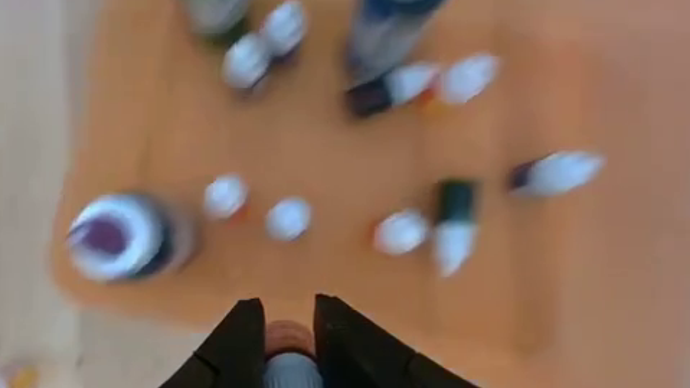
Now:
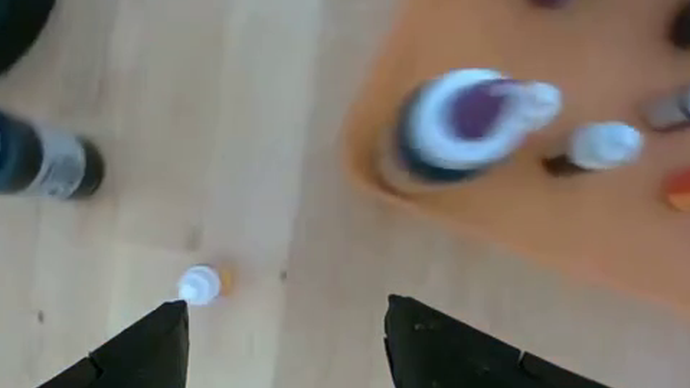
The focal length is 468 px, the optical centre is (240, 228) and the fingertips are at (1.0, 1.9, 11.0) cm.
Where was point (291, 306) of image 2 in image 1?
out of view
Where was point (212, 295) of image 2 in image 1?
out of view
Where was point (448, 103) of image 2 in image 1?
[87, 234]
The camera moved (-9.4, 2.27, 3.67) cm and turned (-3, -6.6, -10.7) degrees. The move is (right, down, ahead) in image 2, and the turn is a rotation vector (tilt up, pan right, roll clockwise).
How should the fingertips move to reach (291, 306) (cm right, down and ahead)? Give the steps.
In image 1: out of view, so can't triangulate
Depth by eye ≈ 23.9 cm
Right of the camera = (x − centre x) × depth / focal length = (291 − 240) × 23.9 / 468 = 2.6 cm
Down from the camera = (y − centre y) × depth / focal length = (306 − 228) × 23.9 / 468 = 4.0 cm
From the fingertips = (right, down, depth) − fingertips = (2.6, 4.0, 23.9) − (1.0, 1.9, 11.0) = (1.6, 2.1, 12.9) cm
If I closed now, would that point be between the fingertips? no
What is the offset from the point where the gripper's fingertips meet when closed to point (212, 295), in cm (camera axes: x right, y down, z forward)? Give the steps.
In image 1: out of view, so can't triangulate
Depth by eye ≈ 21.5 cm
Right of the camera = (x − centre x) × depth / focal length = (212 − 240) × 21.5 / 468 = -1.3 cm
Down from the camera = (y − centre y) × depth / focal length = (295 − 228) × 21.5 / 468 = 3.1 cm
From the fingertips = (right, down, depth) − fingertips = (-1.3, 3.1, 21.5) − (1.0, 1.9, 11.0) = (-2.3, 1.2, 10.5) cm
If I closed now, would that point be between the fingertips? no
